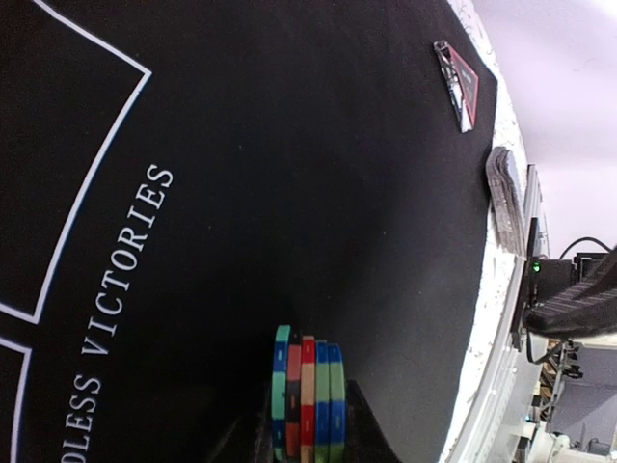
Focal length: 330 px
When you look at this photo, can you tell me which of the two, the spot at pixel (79, 13) or the spot at pixel (559, 36), is positioned farther away from the camera that took it?
the spot at pixel (559, 36)
From the camera, how far is the spot at pixel (344, 34)?
13.1 cm
Report the depth value at the spot at pixel (502, 288).
29.3 cm
